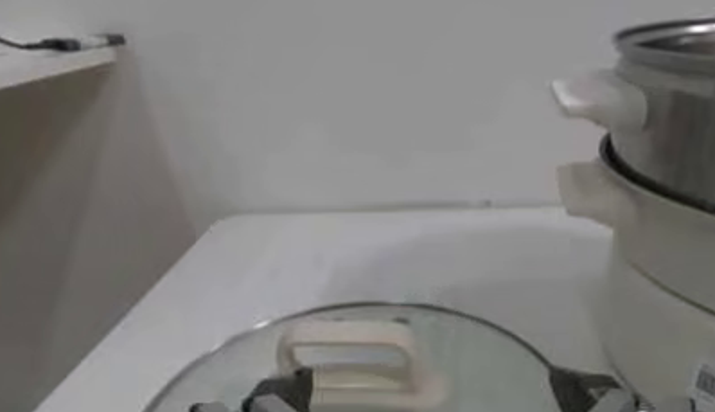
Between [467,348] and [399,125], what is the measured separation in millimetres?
324

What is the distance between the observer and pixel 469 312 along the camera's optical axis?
489 mm

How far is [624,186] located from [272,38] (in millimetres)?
456

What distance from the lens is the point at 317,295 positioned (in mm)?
543

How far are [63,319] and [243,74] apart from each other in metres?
0.441

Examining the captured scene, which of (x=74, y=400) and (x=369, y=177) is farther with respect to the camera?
(x=369, y=177)

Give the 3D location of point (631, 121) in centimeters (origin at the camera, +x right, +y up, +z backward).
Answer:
(15.1, 4.6, -31.6)

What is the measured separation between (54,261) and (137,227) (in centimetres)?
13.3

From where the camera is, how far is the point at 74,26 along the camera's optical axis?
702 millimetres

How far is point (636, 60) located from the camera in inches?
12.41

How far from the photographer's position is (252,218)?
732mm

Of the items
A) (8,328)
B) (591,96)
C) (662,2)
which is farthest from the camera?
(8,328)

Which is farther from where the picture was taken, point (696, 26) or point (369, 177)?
point (369, 177)

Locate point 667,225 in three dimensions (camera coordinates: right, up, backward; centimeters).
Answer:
(16.7, -1.1, -30.5)

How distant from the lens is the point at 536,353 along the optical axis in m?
0.417

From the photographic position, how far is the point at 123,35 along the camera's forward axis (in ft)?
2.286

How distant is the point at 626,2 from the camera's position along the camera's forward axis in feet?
1.989

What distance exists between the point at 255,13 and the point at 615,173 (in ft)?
1.504

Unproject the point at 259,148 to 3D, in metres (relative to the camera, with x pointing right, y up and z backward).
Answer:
(-0.115, 0.067, -0.721)

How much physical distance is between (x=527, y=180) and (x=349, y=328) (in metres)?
0.405

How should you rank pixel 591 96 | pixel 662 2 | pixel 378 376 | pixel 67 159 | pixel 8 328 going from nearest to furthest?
pixel 591 96 < pixel 378 376 < pixel 662 2 < pixel 67 159 < pixel 8 328

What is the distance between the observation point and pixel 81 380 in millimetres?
459
